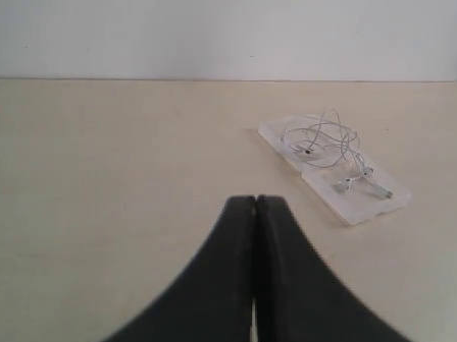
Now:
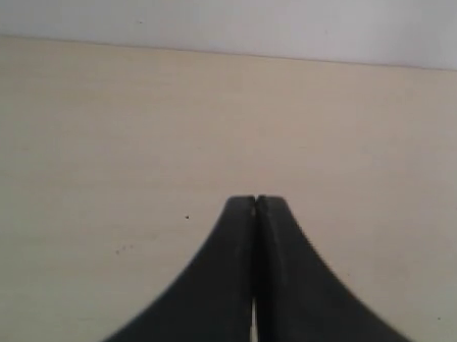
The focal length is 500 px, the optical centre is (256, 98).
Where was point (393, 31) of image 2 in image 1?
[159, 46]
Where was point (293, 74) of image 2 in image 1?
[47, 100]
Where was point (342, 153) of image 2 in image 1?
[97, 201]
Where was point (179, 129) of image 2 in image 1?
out of view
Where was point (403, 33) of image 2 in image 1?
[170, 47]
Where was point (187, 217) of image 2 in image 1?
out of view
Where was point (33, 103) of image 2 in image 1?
out of view
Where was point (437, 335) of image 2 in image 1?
out of view
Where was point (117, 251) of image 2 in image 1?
out of view
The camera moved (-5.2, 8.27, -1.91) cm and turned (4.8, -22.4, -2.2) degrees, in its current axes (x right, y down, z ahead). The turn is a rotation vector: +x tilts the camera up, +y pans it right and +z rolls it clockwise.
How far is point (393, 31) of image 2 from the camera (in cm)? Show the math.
Same point in image 1: (159, 46)
Lens distortion: small
With the camera's turn undone = (159, 46) rotated by (-4.8, 22.4, 2.2) degrees = (358, 89)
Disparity in y = 89 − 31 = 58 px
Pixels from centre = 89 − 98 = -9 px
Depth = (focal length × move down − pixels from centre × move ahead) / disparity = (500 × 8.27 − (-9) × (-1.91)) / 58 = (4135 − 17.19) / 58 = 4117.81 / 58 = 71.0 cm
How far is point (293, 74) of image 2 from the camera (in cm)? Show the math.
Same point in image 1: (47, 100)
Lens distortion: small
With the camera's turn undone = (47, 100) rotated by (-4.8, 22.4, 2.2) degrees = (253, 137)
Disparity in y = 137 − 74 = 63 px
Pixels from centre = 137 − 98 = 39 px
Depth = (focal length × move down − pixels from centre × move ahead) / disparity = (500 × 8.27 − 39 × (-1.91)) / 63 = (4135 − (-74.49)) / 63 = 4209.49 / 63 = 66.8 cm
